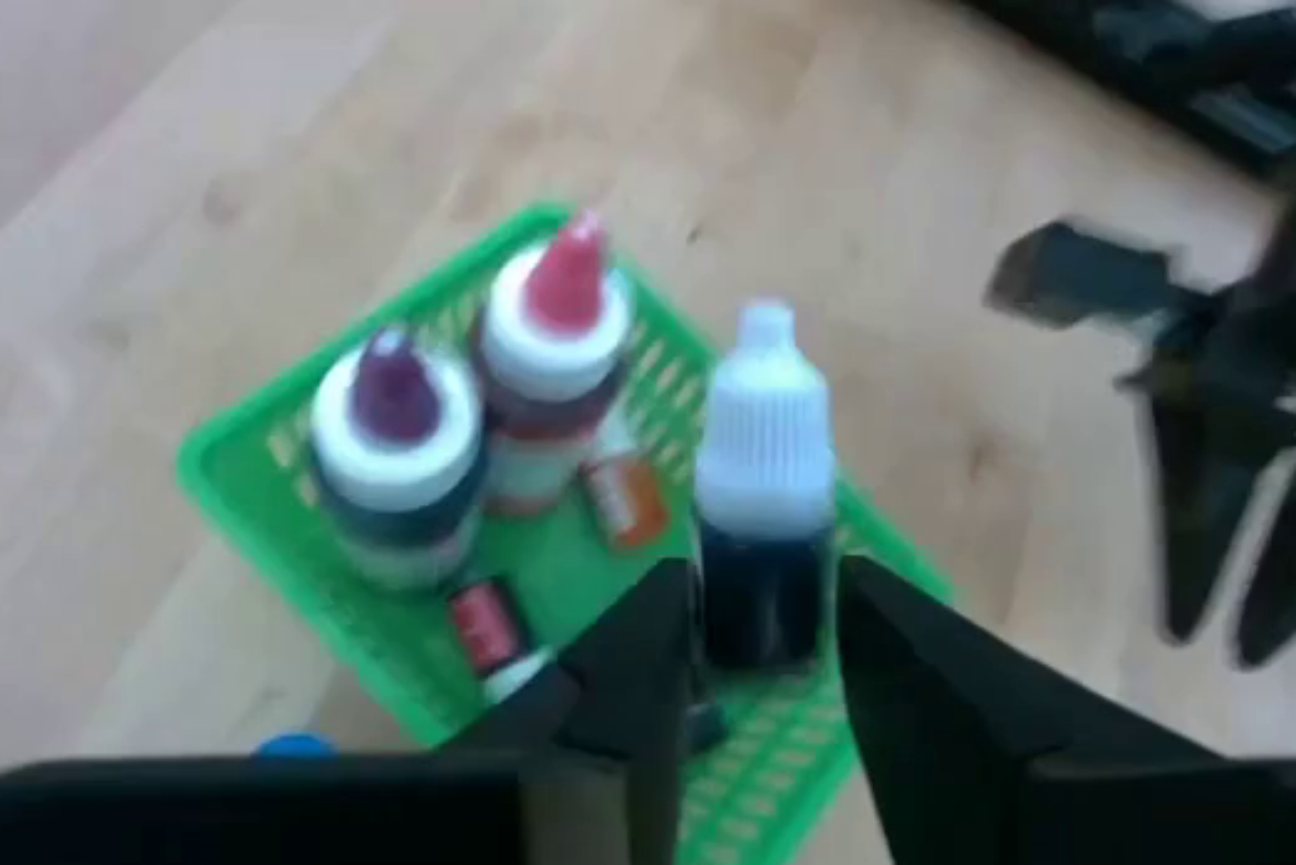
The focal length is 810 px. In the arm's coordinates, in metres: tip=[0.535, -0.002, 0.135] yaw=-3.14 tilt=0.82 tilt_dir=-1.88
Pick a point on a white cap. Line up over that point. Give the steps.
White cap: at (757, 496)
Where the gripper would land: (757, 584)
Error right in the picture ≈ -0.007 m
Error up in the picture ≈ 0.007 m
Picture right, in the arm's axes = (cos(yaw), sin(yaw)) = (cos(-3.14), sin(-3.14)) = (-1.000, -0.002)
Picture up, in the arm's axes = (-sin(yaw), cos(yaw)) = (0.002, -1.000)
Move = error right * picture right + error up * picture up = -0.007 * (-1.000, -0.002) + 0.007 * (0.002, -1.000) = (0.007, -0.007) m
New position = tip + move = (0.535, -0.002) + (0.007, -0.007) = (0.542, -0.009) m
Length of the move = sqrt(0.007^2 + (-0.007)^2) = 0.010 m
Already lined up (within 0.02 m)? 0.010 < 0.02, so yes
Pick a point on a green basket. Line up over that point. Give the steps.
Green basket: at (291, 496)
Where the gripper would land: (757, 584)
Error right in the picture ≈ -0.075 m
Error up in the picture ≈ 0.034 m
Picture right, in the arm's axes = (cos(yaw), sin(yaw)) = (cos(-3.14), sin(-3.14)) = (-1.000, -0.002)
Picture up, in the arm's axes = (-sin(yaw), cos(yaw)) = (0.002, -1.000)
Move = error right * picture right + error up * picture up = -0.075 * (-1.000, -0.002) + 0.034 * (0.002, -1.000) = (0.075, -0.034) m
New position = tip + move = (0.535, -0.002) + (0.075, -0.034) = (0.610, -0.036) m
Length of the move = sqrt(0.075^2 + (-0.034)^2) = 0.082 m
Already lined up (within 0.02 m)? 0.082 >= 0.02, so no
